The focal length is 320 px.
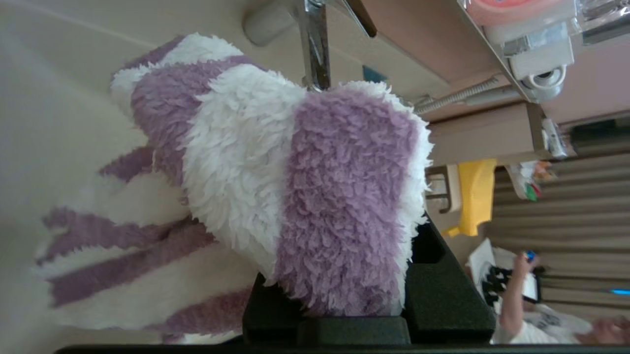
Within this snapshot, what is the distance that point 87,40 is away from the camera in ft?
1.145

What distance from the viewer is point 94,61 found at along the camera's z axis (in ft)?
1.226

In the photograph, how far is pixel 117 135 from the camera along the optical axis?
1.428 feet

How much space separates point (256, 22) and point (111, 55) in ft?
0.650

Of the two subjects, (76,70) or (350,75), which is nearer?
(76,70)

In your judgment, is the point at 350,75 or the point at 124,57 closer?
the point at 124,57

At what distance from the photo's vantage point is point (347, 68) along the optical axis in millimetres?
663

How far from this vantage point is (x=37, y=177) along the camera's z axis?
13.39 inches

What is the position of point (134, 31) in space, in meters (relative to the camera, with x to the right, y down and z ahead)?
(-0.210, -0.175, 0.367)

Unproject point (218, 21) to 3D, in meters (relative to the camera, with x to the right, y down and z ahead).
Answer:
(-0.138, -0.228, 0.453)

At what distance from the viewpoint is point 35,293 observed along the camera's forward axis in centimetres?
30.7

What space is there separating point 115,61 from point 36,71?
0.078m

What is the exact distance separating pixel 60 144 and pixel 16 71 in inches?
3.31

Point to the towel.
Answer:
(305, 191)

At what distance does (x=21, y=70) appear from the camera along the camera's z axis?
13.17 inches

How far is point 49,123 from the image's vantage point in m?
0.367

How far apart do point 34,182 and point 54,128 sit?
7.3 cm
